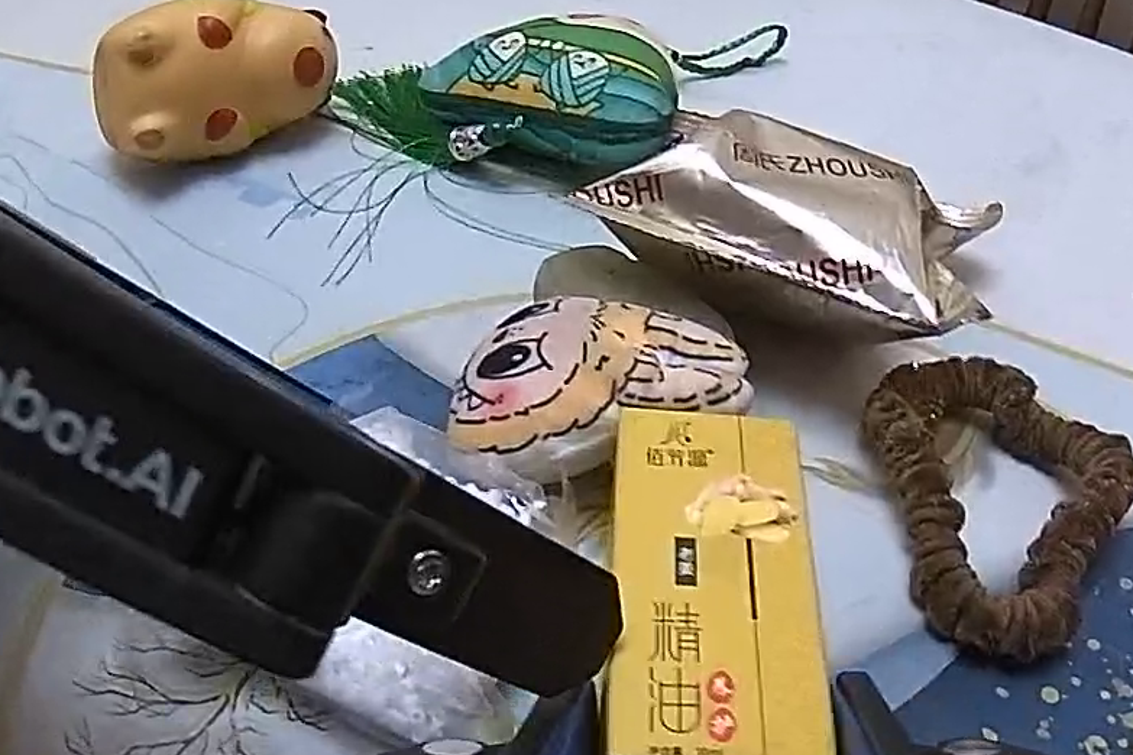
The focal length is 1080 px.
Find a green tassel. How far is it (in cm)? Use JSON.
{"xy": [387, 104], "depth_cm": 32.0}
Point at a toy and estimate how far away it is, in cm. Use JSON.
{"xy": [194, 78], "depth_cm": 26.9}
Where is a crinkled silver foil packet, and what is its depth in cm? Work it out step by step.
Location: (780, 222)
Opposite edges: (620, 171), (970, 291)
Apparent size = sqrt((970 - 620)**2 + (291 - 171)**2) = 370 px
Real size ~ 8.4 cm
Distance from the camera = focal length * real size / apparent size = 1080 * 8.4 / 370 = 24.5 cm
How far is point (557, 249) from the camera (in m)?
0.27
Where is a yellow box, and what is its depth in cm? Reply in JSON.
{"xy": [716, 673], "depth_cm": 13.2}
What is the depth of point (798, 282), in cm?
22.8
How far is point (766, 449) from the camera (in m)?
0.17
